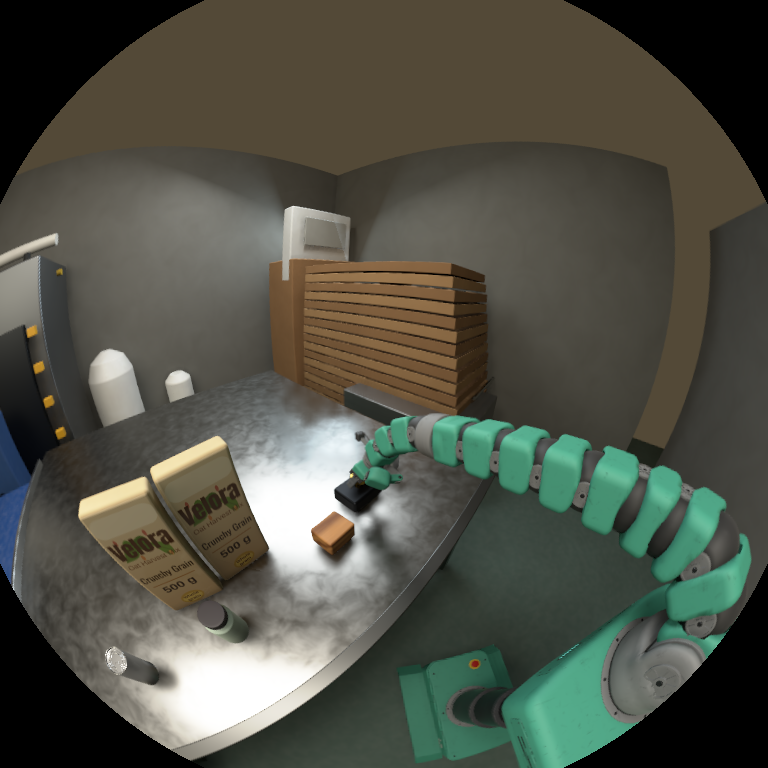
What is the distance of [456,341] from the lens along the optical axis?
1631mm

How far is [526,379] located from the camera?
232.0cm

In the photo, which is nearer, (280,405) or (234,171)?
(280,405)

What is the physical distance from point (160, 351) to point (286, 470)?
238.6 cm

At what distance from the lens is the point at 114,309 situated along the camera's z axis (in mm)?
1415

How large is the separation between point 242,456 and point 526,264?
264.3 centimetres

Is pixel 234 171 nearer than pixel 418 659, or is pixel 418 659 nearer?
pixel 418 659

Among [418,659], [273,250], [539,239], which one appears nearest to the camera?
[418,659]

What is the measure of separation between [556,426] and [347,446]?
7.458 ft

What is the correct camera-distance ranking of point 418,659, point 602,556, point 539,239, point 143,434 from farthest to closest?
1. point 539,239
2. point 602,556
3. point 143,434
4. point 418,659

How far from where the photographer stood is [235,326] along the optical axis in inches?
104.52

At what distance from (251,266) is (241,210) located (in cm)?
72.9

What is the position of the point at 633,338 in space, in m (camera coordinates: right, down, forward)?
(2.263, -0.413, 1.502)

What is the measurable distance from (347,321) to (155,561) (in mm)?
2123

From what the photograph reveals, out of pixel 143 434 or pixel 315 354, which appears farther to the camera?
pixel 315 354

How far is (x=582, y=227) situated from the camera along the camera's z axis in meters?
1.509

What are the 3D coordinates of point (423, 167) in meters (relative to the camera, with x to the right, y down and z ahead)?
(0.462, -2.535, 2.213)

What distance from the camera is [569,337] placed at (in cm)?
193.1

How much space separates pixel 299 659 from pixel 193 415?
1303mm

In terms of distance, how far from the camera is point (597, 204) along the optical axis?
131.7 centimetres

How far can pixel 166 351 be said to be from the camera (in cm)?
203.2

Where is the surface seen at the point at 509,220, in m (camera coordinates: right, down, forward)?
(1.224, -1.595, 1.928)

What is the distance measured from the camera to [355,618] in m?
0.410
